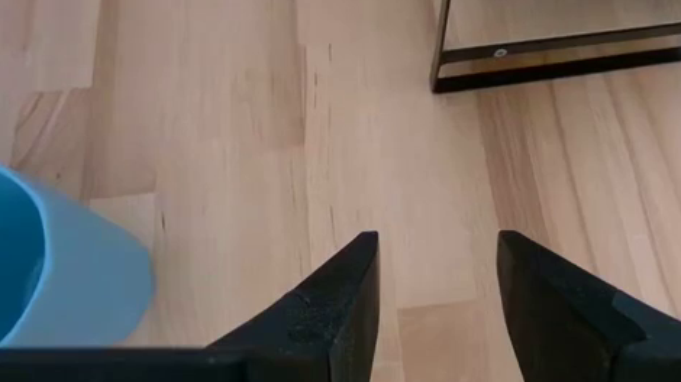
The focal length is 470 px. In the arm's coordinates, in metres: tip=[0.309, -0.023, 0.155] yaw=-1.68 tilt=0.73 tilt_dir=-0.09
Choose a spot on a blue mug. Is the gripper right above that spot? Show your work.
Blue mug: pixel (47, 285)
Going straight down, the gripper lands at: (424, 308)
Gap right in the image: about -0.146 m
Gap up in the image: about 0.000 m
Image right, in the arm's axes = (cos(yaw), sin(yaw)) = (cos(-1.68), sin(-1.68)) = (-0.109, -0.994)
Image up, in the arm's axes = (-sin(yaw), cos(yaw)) = (0.994, -0.109)
Move = gap right * image right + gap up * image up = -0.146 * (-0.109, -0.994) + 0.000 * (0.994, -0.109) = (0.016, 0.145) m
New position = tip + move = (0.309, -0.023) + (0.016, 0.145) = (0.325, 0.122) m
Distance to move = sqrt(0.016^2 + 0.145^2) = 0.146 m
Lined up (within 0.02 m)? 0.146 >= 0.02, so no
